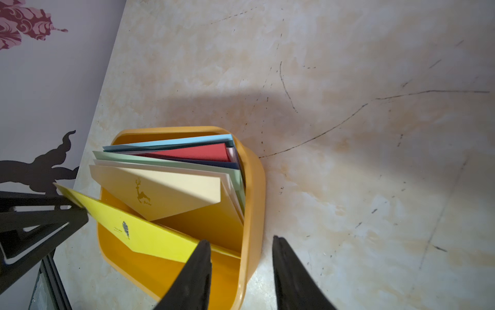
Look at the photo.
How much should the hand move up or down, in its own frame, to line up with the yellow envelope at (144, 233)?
It's 51 millimetres down.
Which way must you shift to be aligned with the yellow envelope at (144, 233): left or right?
The answer is left.
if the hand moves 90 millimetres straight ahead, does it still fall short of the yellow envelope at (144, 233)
Nope.
